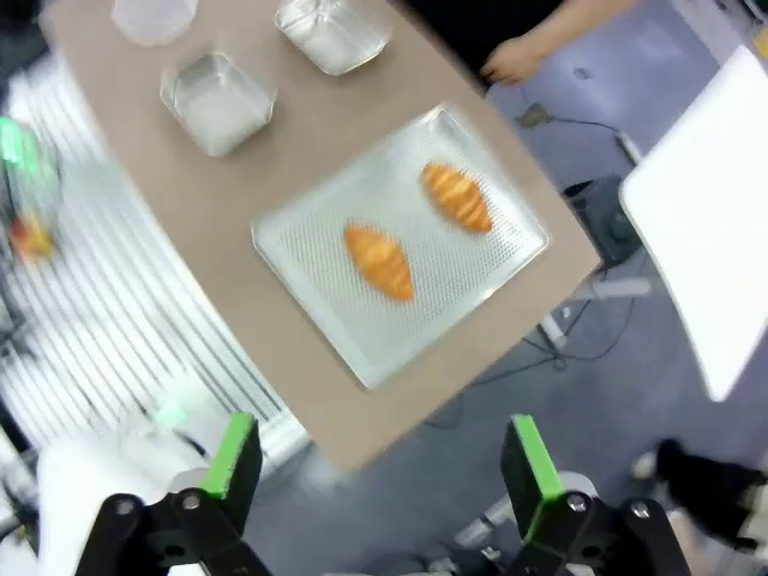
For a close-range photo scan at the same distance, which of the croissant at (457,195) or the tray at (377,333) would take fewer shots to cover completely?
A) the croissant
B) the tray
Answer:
A
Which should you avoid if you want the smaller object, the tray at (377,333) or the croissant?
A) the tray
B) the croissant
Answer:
A
